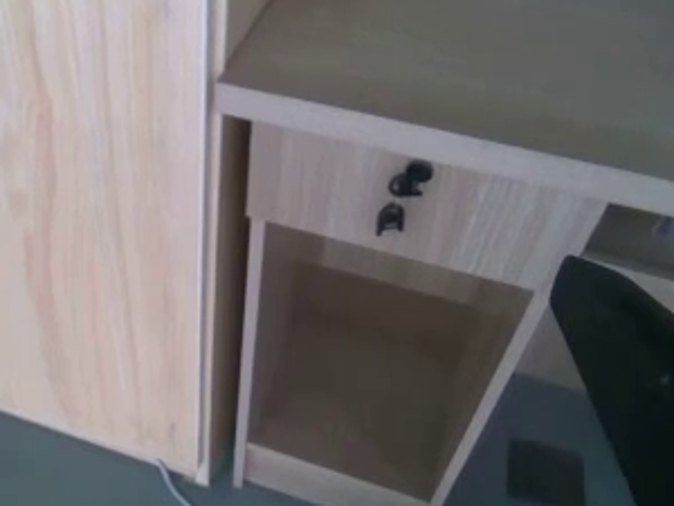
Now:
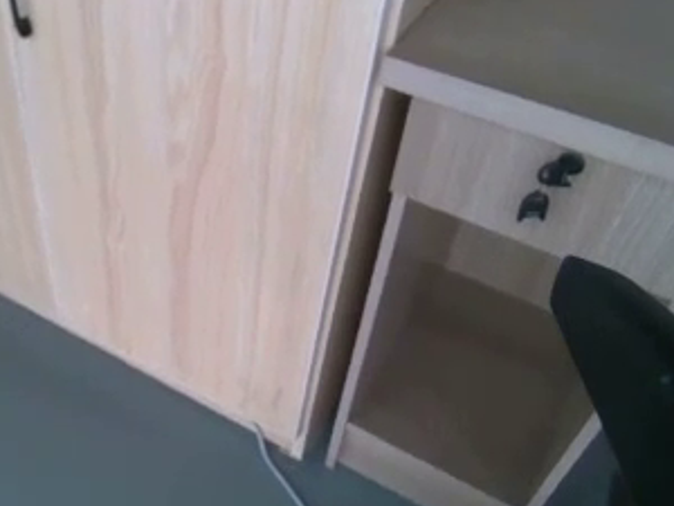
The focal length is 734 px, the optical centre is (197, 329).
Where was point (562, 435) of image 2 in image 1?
[456, 420]
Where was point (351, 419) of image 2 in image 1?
[250, 439]
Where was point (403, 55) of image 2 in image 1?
[234, 80]
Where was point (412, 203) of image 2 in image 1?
[271, 226]
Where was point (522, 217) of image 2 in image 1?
[381, 229]
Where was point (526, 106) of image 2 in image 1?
[366, 121]
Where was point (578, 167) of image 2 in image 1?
[427, 175]
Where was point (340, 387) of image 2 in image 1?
[233, 411]
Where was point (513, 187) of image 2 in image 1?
[367, 201]
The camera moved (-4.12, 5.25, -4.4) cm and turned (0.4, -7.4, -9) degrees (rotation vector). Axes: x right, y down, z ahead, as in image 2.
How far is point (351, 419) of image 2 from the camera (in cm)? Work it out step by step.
Same point in image 1: (250, 439)
Lens distortion: small
Corrected for the turn = (250, 439) rotated by (-0.4, 7.4, 9) degrees = (328, 461)
Parallax in y = 461 - 419 = 42 px
Pixels from centre = 461 - 329 = 132 px
Depth = (focal length * move down - pixels from centre * move ahead) / parallax = (734 * 5.25 - 132 * (-4.4)) / 42 = (3853.5 - (-580.8)) / 42 = 4434.3 / 42 = 105.6 cm
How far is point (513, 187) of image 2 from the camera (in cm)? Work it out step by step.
Same point in image 1: (367, 201)
Lens distortion: small
Corrected for the turn = (367, 201) rotated by (-0.4, 7.4, 9) degrees = (489, 238)
Parallax in y = 238 - 187 = 51 px
Pixels from centre = 238 - 329 = -91 px
Depth = (focal length * move down - pixels from centre * move ahead) / parallax = (734 * 5.25 - (-91) * (-4.4)) / 51 = (3853.5 - 400.4) / 51 = 3453.1 / 51 = 67.7 cm
